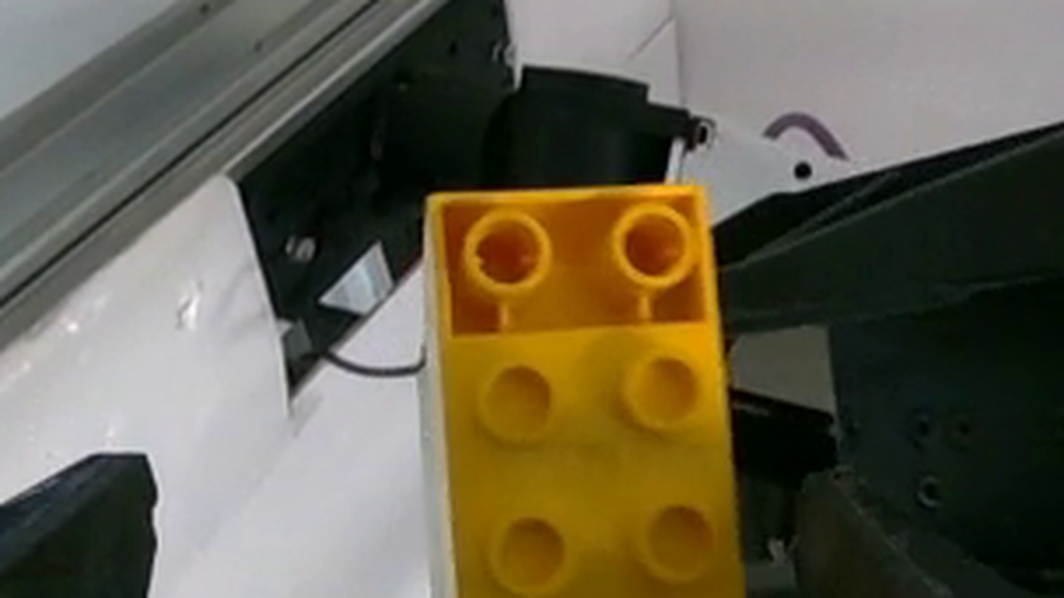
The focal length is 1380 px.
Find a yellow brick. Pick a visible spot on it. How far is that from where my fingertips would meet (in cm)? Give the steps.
Where the fingertips would meet: pixel (465, 491), depth ~ 14.9 cm
Yellow brick: pixel (579, 414), depth ~ 14.7 cm
Ahead = object depth - fingertip depth = 14.7 - 14.9 = -0.2 cm
Right of the fingertips ~ 1.2 cm
Down from the fingertips ~ -0.8 cm
Total distance = sqrt(ahead**2 + right**2 + down**2) = sqrt((-0.2)**2 + 1.2**2 + (-0.8)**2) = 1.5 cm
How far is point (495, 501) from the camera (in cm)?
14.5
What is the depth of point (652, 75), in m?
0.86
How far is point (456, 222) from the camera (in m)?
0.15
